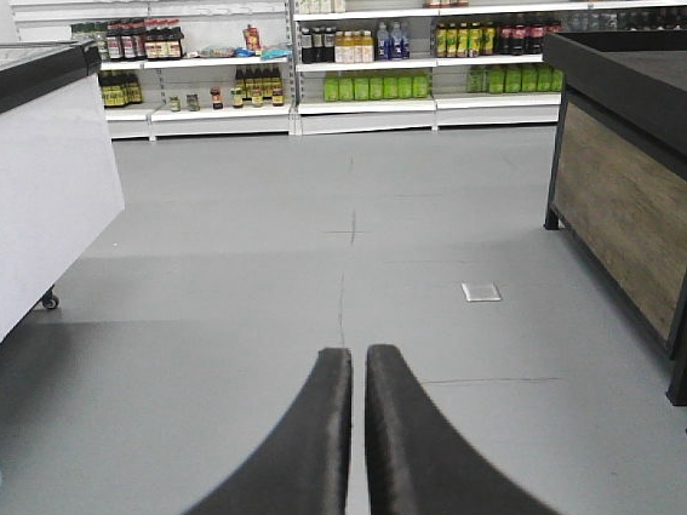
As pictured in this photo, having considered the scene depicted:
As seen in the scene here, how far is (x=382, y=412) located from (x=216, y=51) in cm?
410.6

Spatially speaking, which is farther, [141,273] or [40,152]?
[141,273]

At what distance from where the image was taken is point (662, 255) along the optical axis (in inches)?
59.19

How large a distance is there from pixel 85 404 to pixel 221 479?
1.596 ft

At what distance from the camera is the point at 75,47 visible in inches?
63.57

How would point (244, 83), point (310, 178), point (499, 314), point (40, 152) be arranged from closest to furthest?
point (40, 152), point (499, 314), point (310, 178), point (244, 83)

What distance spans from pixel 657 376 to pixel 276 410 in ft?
3.258

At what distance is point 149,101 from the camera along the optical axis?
4.190 metres

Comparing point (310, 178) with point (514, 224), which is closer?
point (514, 224)

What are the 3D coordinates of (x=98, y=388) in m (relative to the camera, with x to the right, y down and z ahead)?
(-0.660, 0.353, 1.653)

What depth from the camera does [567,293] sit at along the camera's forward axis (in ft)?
6.483

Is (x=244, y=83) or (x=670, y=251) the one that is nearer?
(x=670, y=251)

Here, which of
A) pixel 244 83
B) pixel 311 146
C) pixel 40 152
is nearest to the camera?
pixel 40 152

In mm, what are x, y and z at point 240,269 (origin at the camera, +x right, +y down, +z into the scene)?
(-385, 45, 2248)

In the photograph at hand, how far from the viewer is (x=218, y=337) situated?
185.0 cm

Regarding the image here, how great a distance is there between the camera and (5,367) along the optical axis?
1.757 metres

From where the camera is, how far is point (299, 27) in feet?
12.658

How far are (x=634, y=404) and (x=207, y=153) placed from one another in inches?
111.90

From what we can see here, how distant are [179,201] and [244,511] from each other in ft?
9.734

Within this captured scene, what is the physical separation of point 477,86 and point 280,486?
4.239 meters

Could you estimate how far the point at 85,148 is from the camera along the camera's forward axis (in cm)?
168.1

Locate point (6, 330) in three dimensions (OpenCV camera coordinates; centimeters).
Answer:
(-71.5, 15.4, 130.3)

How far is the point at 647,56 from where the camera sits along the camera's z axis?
2089mm
